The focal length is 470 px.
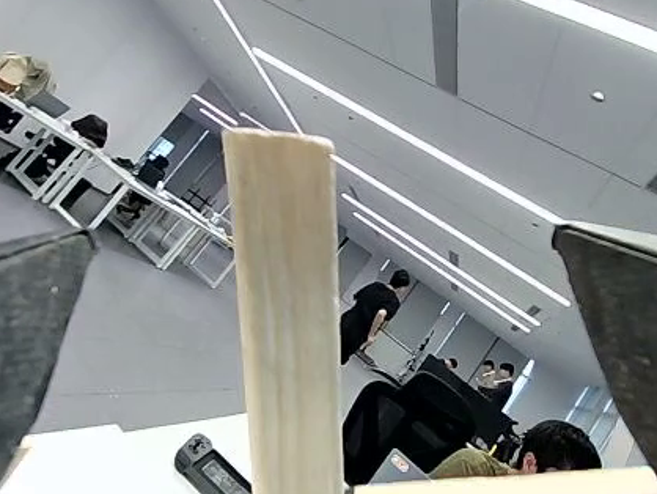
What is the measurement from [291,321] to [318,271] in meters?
0.01

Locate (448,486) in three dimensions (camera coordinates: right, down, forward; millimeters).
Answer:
(43, 85, 170)

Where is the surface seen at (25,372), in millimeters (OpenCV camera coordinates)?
(-50, 21, 84)

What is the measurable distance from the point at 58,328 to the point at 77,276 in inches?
0.43

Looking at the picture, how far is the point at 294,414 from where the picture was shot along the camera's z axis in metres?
0.10

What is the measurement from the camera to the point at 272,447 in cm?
10.8

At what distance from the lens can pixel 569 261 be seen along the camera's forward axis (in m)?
0.09

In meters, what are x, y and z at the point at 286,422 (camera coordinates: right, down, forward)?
(-0.009, 0.037, 0.104)

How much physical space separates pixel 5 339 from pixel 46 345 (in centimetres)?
1.1

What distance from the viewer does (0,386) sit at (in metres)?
0.08

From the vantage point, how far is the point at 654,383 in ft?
0.24

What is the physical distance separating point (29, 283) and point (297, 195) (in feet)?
0.15

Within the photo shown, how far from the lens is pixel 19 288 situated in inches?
3.14

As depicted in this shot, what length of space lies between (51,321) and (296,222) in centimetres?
4.7

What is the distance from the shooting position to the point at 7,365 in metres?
0.08

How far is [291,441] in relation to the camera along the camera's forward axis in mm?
106

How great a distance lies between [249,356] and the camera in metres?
0.10
